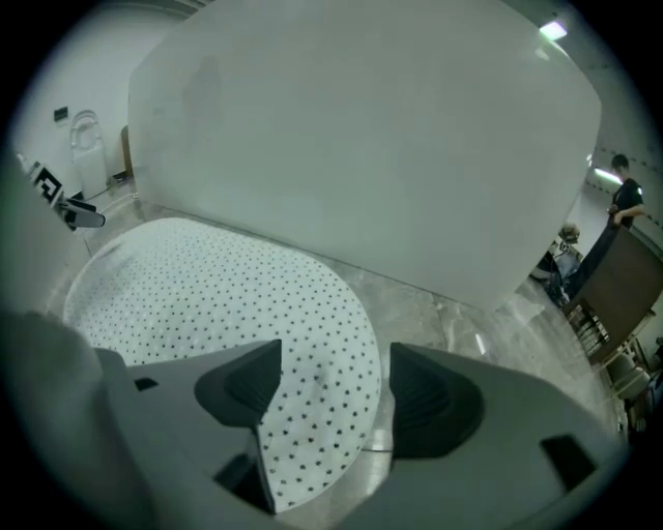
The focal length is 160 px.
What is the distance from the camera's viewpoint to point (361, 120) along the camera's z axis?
0.703ft

